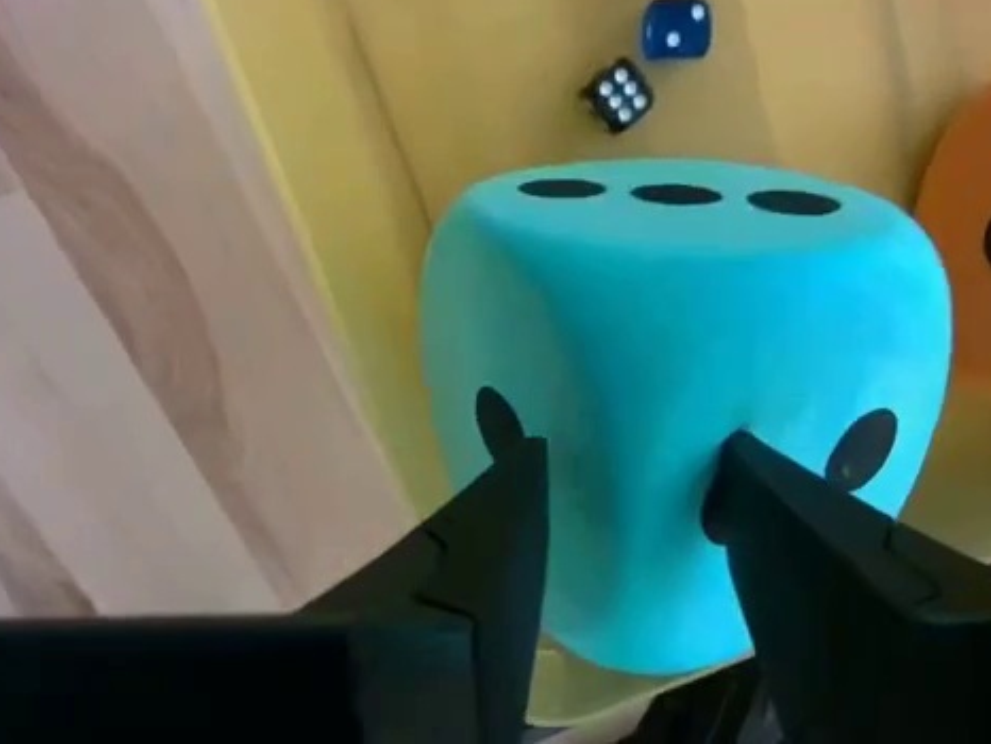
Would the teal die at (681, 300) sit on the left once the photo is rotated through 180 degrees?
yes
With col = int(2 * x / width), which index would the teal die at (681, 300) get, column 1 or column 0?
column 1
